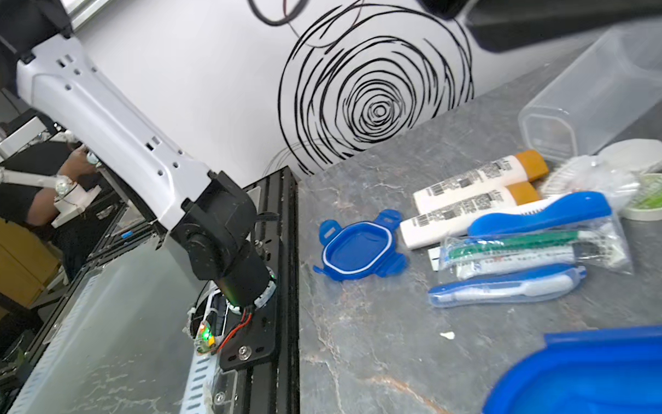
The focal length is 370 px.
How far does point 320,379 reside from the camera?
1.078ft

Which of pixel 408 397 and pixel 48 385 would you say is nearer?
pixel 408 397

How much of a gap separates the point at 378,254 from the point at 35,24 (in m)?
0.394

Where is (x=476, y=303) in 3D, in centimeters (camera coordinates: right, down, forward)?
(11.8, 7.8, 33.5)

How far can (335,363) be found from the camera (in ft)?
1.105

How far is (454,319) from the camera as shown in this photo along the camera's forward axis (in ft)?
1.093

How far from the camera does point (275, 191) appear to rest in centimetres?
65.5

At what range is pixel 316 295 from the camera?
41.7 cm

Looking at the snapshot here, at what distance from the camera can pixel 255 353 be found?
1.202ft

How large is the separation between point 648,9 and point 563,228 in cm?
26.4

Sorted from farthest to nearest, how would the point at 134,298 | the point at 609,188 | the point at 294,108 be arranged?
the point at 294,108 → the point at 134,298 → the point at 609,188

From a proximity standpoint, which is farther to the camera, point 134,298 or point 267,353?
point 134,298

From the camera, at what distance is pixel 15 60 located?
0.280 meters

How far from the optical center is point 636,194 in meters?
0.352

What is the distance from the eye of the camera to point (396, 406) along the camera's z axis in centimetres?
28.9

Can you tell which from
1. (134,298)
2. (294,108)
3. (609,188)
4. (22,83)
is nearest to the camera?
(22,83)

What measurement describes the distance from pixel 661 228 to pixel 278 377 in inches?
12.81

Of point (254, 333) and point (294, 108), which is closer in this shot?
point (254, 333)

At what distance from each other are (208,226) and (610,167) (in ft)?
1.182

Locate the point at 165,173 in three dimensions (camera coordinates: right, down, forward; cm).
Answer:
(-16.3, -3.1, 33.9)

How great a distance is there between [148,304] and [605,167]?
57.4cm

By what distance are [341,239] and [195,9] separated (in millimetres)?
414

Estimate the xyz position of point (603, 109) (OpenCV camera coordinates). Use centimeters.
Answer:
(24.4, -8.1, 41.3)
